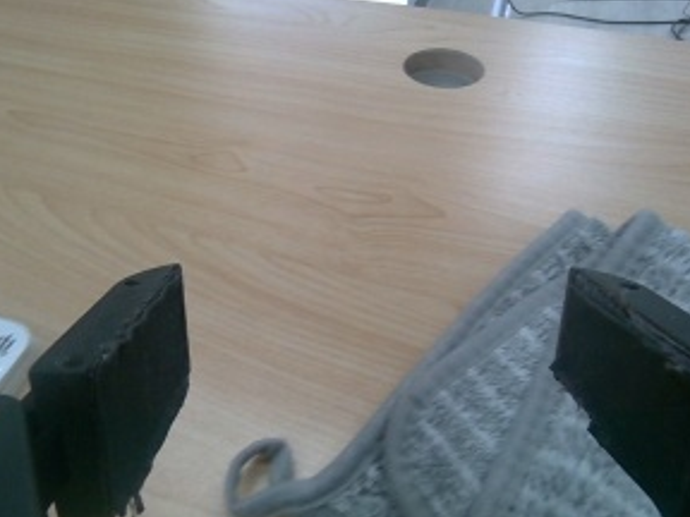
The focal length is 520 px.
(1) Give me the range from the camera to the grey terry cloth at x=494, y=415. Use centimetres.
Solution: The camera is 15.4cm from the grey terry cloth at x=494, y=415.
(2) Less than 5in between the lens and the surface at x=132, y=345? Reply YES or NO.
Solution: YES.
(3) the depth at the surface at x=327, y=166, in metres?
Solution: About 0.260m from the camera.
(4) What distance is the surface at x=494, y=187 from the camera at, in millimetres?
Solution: Estimated at 249mm.
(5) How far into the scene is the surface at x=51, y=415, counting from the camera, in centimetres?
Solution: About 6.5cm from the camera.
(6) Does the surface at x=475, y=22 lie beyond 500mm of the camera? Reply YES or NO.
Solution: NO.
